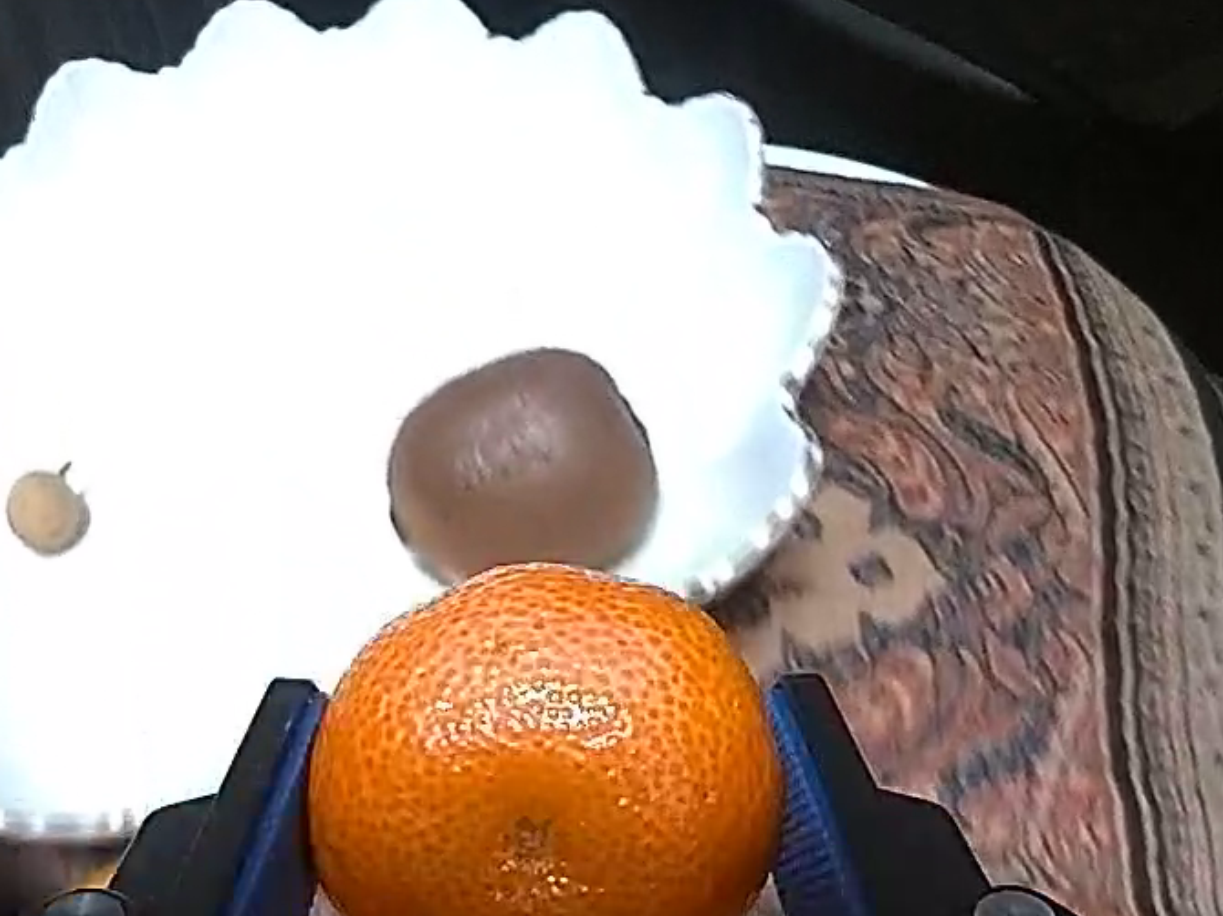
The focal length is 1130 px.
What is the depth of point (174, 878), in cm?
8.1
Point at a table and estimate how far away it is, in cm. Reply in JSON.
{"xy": [1039, 541], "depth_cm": 28.6}
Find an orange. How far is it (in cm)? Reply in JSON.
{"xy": [546, 796], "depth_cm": 9.2}
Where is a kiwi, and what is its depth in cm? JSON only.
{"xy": [519, 458], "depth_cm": 25.6}
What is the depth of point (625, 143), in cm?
33.0
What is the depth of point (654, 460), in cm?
26.9
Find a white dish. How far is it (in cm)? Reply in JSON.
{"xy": [236, 230], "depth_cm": 36.2}
